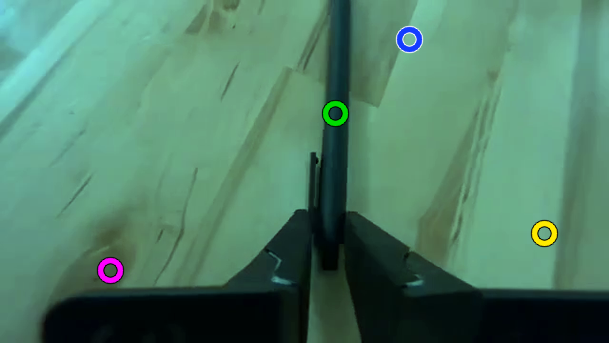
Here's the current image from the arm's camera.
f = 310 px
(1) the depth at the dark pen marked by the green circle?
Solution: 9.6cm
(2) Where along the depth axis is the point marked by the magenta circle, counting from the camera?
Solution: 7.9cm
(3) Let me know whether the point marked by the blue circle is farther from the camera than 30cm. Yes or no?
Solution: no
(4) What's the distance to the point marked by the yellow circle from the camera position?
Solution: 10.1cm
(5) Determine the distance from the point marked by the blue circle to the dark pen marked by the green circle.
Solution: 4.6cm
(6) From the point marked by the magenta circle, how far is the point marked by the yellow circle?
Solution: 13.1cm
